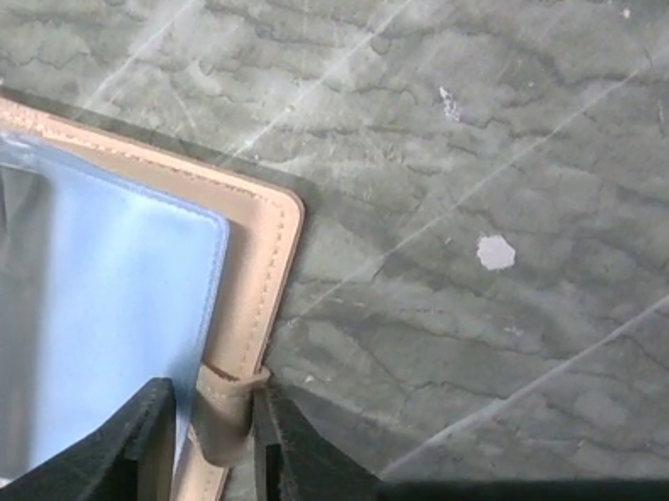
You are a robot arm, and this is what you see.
(1) does the gripper's pointing line pass within 0.8 inches of the tan card holder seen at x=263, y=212
Yes or no?
Solution: no
(2) How far forward is the tan card holder, measured from the fingertips along where the gripper points?
Solution: 0.8 inches
